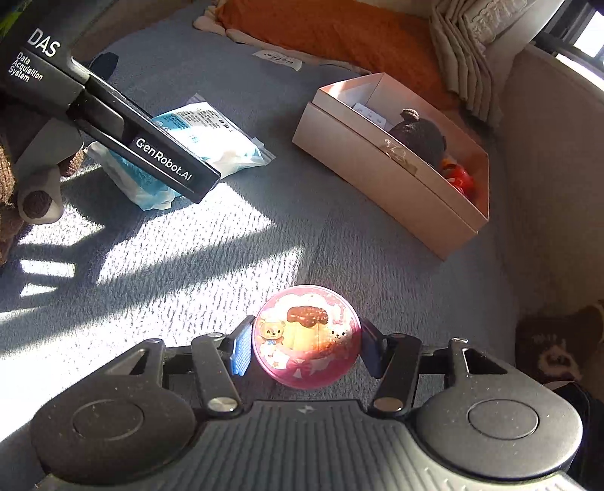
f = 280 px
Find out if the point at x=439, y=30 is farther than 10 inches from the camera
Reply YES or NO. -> YES.
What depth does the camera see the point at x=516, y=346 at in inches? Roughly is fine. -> 9
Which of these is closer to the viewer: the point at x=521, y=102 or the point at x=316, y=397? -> point at x=316, y=397
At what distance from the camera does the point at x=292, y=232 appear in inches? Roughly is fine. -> 8
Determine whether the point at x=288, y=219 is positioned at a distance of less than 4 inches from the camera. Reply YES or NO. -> NO.
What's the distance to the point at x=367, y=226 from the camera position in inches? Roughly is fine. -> 9
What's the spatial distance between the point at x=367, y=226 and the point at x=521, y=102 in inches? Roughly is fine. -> 24
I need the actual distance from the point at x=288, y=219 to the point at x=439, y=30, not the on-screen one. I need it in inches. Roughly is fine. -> 24
